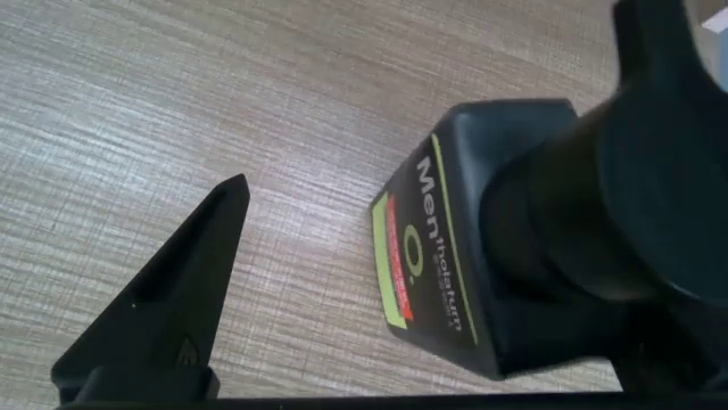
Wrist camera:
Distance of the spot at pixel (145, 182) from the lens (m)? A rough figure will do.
roughly 0.17 m
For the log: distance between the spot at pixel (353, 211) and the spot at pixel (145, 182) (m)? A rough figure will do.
roughly 0.10 m
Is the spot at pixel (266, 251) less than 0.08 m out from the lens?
no
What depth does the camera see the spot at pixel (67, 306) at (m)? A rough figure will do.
roughly 0.15 m
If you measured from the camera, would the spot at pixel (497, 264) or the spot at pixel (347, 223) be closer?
the spot at pixel (497, 264)
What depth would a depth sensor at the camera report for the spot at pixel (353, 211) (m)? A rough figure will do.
roughly 0.18 m
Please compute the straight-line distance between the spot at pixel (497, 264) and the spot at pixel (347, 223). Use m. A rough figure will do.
roughly 0.10 m
